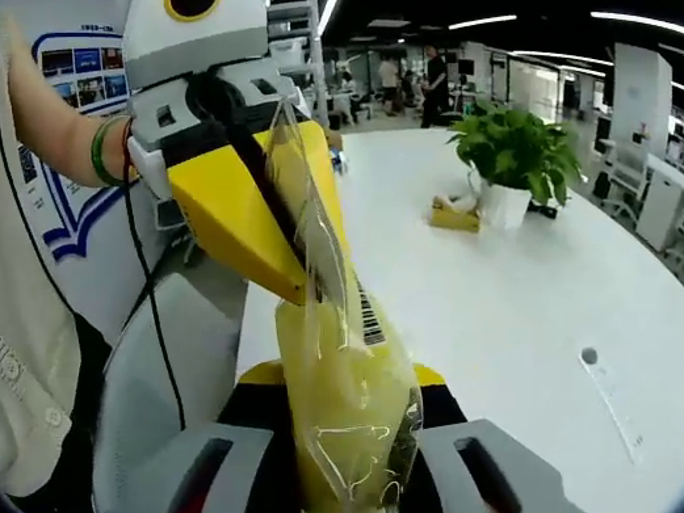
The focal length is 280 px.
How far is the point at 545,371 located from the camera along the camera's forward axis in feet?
1.092

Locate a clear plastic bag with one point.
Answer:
(314, 242)

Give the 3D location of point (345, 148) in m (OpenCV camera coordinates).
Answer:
(0.021, -0.566, 1.382)

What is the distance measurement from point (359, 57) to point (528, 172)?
6243mm

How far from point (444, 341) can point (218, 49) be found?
469 mm

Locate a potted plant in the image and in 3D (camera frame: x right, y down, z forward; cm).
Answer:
(519, 156), at (40.9, -22.2, 51.3)

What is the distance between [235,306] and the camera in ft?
5.207

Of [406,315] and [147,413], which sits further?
[406,315]

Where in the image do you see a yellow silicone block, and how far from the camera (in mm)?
(347, 419), 58 mm

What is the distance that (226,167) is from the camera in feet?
0.226

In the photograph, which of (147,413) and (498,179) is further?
(498,179)

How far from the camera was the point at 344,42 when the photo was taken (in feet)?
15.952

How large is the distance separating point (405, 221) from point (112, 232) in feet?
5.834

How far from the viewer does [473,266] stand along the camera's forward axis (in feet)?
1.844

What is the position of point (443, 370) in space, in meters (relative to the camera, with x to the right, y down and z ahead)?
(0.154, 0.178, 0.381)

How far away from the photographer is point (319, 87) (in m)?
1.913

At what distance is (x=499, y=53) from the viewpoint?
13.412 feet

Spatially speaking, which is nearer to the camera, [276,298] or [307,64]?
[276,298]

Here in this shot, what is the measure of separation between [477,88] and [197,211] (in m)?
6.750

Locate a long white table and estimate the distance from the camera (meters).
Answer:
(511, 307), 0.454 meters

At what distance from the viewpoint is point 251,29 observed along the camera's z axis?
100mm
